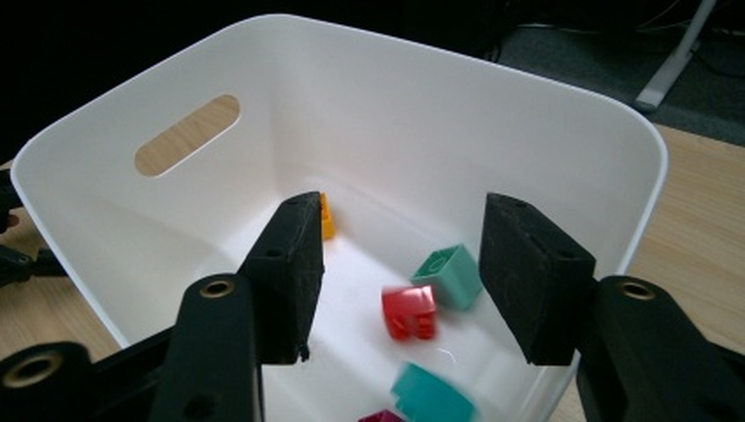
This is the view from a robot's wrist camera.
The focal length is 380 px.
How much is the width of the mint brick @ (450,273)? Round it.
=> 4cm or so.
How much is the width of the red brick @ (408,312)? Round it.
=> 3cm or so.
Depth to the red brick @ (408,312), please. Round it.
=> About 23cm.
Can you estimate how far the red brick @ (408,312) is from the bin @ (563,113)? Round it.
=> Roughly 14cm in a straight line.
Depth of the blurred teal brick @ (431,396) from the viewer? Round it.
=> 21cm from the camera.
